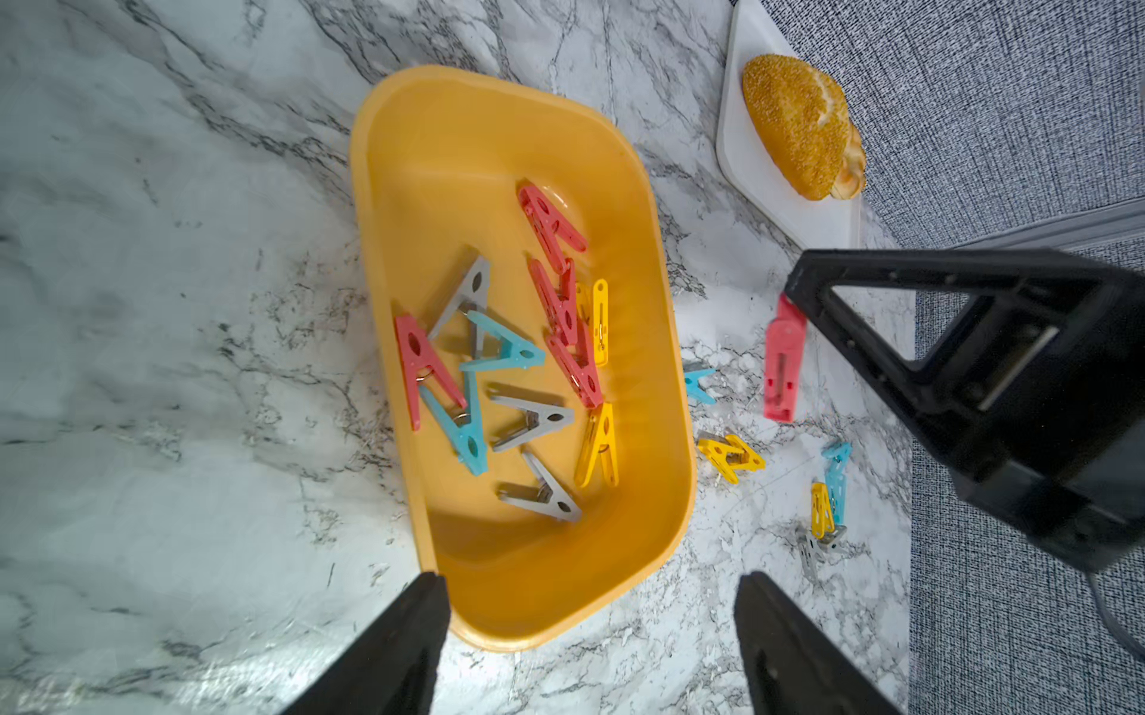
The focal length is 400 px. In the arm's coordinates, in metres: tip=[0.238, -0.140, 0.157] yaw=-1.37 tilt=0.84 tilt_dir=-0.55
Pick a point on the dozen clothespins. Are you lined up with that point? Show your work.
Dozen clothespins: pixel (513, 351)
Going straight down, the gripper lands at: (414, 491)
Gap right in the picture: about 0.046 m
Gap up in the picture: about 0.071 m
Picture right, in the arm's axes = (cos(yaw), sin(yaw)) = (cos(-1.37), sin(-1.37)) = (0.199, -0.980)
Picture up, in the arm's axes = (-sin(yaw), cos(yaw)) = (0.980, 0.199)
Move = gap right * picture right + gap up * picture up = 0.046 * (0.199, -0.980) + 0.071 * (0.980, 0.199) = (0.079, -0.031) m
New position = tip + move = (0.238, -0.140) + (0.079, -0.031) = (0.317, -0.171) m
Length of the move = sqrt(0.079^2 + (-0.031)^2) = 0.085 m
Lined up (within 0.02 m)? 0.085 >= 0.02, so no
